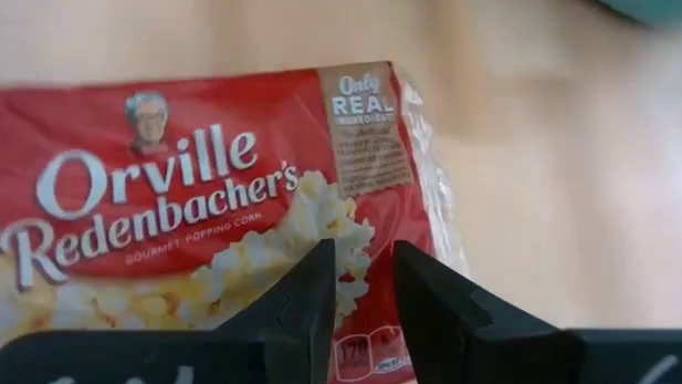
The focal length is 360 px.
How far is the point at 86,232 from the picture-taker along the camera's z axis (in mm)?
83

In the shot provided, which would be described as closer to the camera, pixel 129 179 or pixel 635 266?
pixel 129 179

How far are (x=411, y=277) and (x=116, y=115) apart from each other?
0.083 metres

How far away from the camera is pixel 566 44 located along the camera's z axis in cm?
13.0

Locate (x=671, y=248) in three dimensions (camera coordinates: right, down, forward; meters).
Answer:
(0.117, 0.020, 0.128)

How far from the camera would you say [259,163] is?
95 millimetres

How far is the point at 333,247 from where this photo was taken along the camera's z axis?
3.86 inches

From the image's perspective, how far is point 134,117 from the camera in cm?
8.8

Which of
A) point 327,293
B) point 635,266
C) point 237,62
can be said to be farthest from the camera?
point 635,266

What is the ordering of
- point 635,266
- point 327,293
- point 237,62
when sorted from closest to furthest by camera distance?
point 327,293 → point 237,62 → point 635,266

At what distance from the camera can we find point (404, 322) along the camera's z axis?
94 millimetres

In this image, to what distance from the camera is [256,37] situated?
105 millimetres

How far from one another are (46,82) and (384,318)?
10.9 cm

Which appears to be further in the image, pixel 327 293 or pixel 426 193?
pixel 426 193

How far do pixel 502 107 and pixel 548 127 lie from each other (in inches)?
0.73

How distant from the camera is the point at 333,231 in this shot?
0.098 metres

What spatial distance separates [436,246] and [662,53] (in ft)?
0.405

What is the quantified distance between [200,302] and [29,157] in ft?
0.174

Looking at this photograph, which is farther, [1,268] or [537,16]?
[537,16]

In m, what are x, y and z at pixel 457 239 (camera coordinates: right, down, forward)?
(0.035, 0.015, 0.110)

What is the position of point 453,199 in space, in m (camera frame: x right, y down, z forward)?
(0.035, 0.002, 0.112)

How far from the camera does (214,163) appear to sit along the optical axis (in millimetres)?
92

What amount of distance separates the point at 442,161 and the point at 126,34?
0.321 ft
